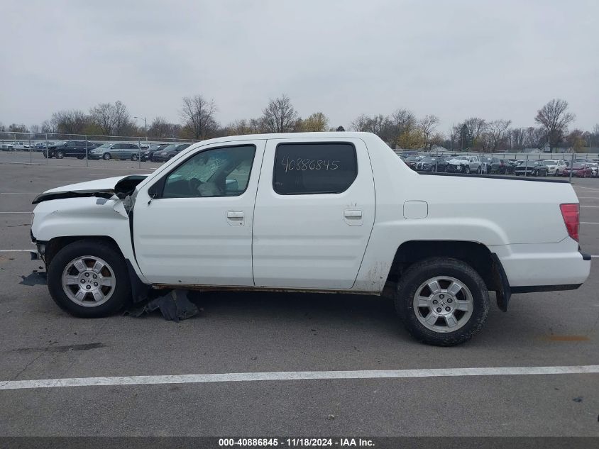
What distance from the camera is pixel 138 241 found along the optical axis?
5021 millimetres

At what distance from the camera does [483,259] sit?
4.79 meters

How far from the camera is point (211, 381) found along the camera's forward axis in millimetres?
3952

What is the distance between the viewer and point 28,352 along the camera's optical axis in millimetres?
4474

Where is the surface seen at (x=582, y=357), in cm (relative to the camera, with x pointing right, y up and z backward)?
(247, -116, -447)

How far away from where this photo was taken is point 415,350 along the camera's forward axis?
15.1 feet

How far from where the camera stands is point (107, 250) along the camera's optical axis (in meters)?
5.13

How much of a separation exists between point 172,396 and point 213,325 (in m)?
1.48

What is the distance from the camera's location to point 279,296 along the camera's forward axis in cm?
610

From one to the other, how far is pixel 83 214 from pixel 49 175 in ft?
71.8

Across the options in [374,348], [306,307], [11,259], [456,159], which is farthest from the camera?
[456,159]

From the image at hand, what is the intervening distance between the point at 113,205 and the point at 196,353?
5.68ft

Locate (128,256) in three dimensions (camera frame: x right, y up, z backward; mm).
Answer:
(-1695, -317, -5091)

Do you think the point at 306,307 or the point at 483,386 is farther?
the point at 306,307

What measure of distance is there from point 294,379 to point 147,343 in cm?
152

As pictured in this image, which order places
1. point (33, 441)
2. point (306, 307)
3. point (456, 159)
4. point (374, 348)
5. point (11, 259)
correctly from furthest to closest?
point (456, 159), point (11, 259), point (306, 307), point (374, 348), point (33, 441)

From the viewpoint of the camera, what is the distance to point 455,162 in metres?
35.1

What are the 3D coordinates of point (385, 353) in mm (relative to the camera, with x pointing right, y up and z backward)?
(760, -1139, -4519)

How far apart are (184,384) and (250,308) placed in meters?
1.87

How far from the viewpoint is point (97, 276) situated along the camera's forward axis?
5.22 m

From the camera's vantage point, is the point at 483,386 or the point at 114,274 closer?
the point at 483,386

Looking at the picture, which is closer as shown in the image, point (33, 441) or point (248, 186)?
point (33, 441)

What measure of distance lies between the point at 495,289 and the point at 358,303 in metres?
1.62
